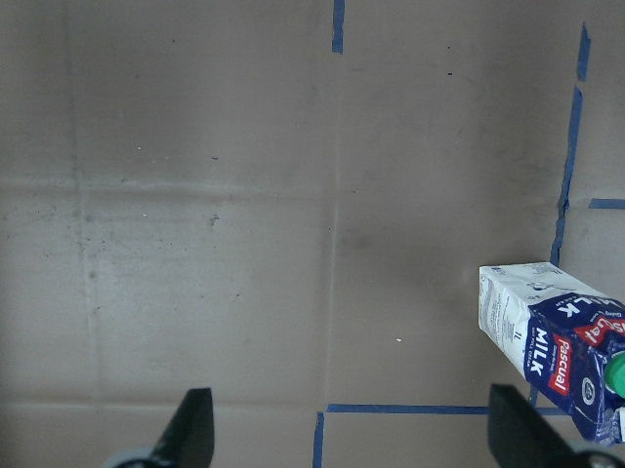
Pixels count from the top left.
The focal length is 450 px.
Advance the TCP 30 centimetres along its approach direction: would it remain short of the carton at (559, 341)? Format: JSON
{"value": false}
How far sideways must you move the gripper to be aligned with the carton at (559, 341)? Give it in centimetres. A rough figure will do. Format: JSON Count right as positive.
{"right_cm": 17}
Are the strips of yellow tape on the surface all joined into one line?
No, and the tape is blue, not yellow.
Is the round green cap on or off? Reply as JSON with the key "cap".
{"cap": "on"}
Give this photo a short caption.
Milk carton near a robot gripper
